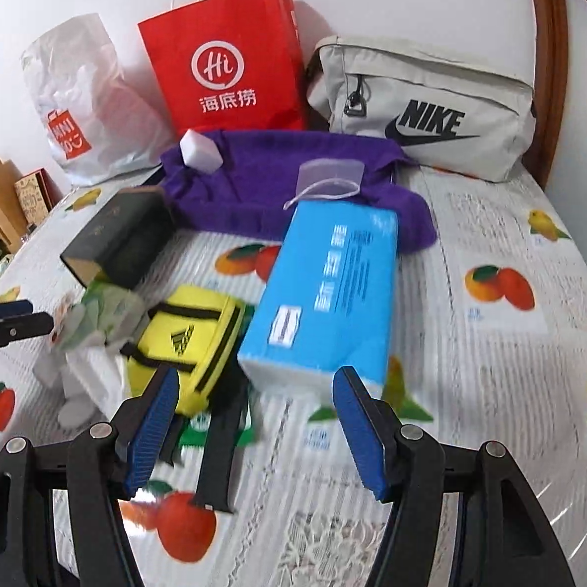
**Would the yellow pouch appear on the left or right if this photo were shown unmirrored?
A: right
B: left**
B

**If the yellow pouch is handed over to where the blue tissue pack sits, which way does it travel in the image, right or left?
A: left
B: right**
B

**If the only one of the yellow pouch and the white sponge block at (200,151) left unmoved is the one nearest the lens, is the white sponge block at (200,151) left unmoved?
A: no
B: yes**
A

**Sorting the blue tissue pack and the white sponge block at (200,151) by pixel row counted from the top, largest first, which ends up first in the list: the white sponge block at (200,151) or the blue tissue pack?
A: the blue tissue pack
B: the white sponge block**
A

**If a torch held at the camera lights two identical objects, which ends up lit more weakly, the white sponge block at (200,151) or the blue tissue pack?
A: the white sponge block
B: the blue tissue pack**
A

**Suppose the white sponge block at (200,151) gets packed so it sits right over the blue tissue pack. In the photo, does the white sponge block at (200,151) move left or right?
A: left
B: right**
B

